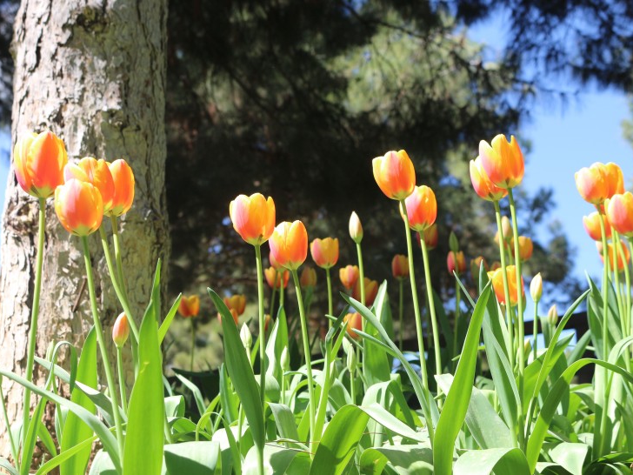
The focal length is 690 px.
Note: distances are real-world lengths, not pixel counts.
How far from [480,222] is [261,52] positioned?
488cm

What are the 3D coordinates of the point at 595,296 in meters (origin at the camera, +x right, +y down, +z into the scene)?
(0.56, 0.12, 1.39)

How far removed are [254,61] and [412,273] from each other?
380 centimetres

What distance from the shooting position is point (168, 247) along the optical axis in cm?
184

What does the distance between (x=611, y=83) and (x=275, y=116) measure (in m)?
2.26

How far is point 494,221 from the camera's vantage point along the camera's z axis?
8665 mm

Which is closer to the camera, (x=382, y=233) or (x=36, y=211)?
(x=36, y=211)

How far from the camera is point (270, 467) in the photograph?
0.92 metres

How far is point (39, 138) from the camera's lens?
90 cm

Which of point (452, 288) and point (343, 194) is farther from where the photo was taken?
point (452, 288)

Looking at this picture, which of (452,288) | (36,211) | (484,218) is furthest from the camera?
(484,218)

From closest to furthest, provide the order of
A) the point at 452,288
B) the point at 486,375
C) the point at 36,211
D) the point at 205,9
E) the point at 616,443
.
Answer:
the point at 616,443 < the point at 36,211 < the point at 486,375 < the point at 205,9 < the point at 452,288

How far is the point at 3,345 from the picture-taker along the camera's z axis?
171 cm

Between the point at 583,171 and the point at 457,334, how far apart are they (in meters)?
0.85

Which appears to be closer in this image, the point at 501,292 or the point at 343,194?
the point at 501,292

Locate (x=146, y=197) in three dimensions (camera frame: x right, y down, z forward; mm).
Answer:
(-434, -101, 1782)

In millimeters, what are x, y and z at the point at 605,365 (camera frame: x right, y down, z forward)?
(417, 185, 995)

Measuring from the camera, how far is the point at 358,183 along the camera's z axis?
4.38 m

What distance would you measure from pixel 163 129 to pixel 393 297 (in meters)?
3.13

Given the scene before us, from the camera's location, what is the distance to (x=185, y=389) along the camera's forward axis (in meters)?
2.43

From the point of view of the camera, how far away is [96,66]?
1.77 m

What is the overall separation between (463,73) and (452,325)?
1896 millimetres

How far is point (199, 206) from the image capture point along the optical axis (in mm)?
4726
